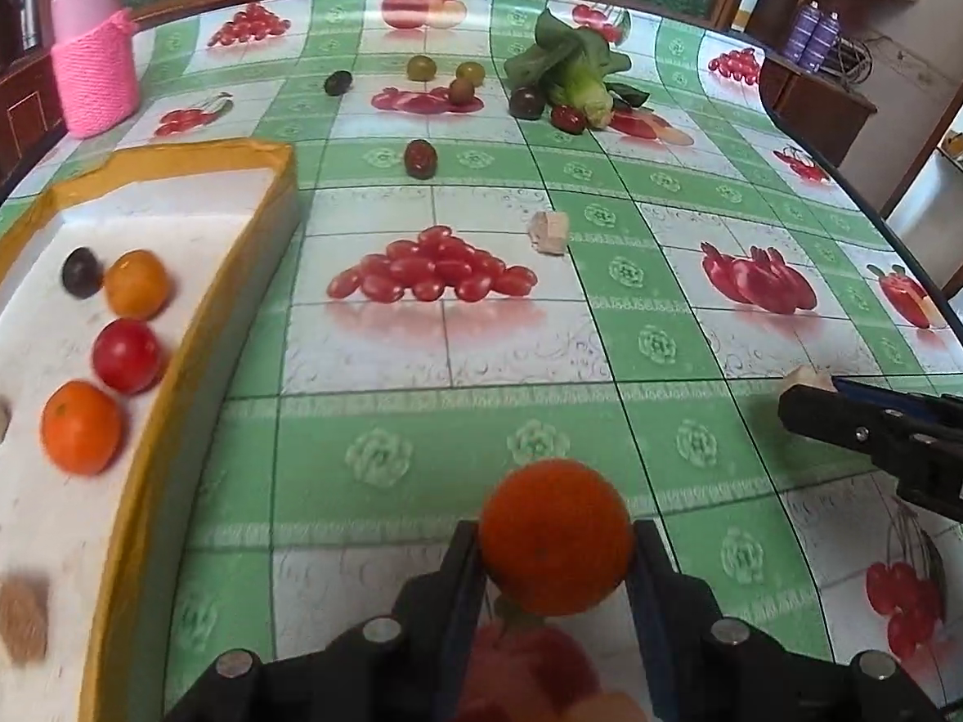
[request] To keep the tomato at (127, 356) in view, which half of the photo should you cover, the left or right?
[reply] Right.
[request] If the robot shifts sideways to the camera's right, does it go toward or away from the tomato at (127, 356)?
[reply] Away from.
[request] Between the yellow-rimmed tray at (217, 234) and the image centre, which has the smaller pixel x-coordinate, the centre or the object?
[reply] The object.
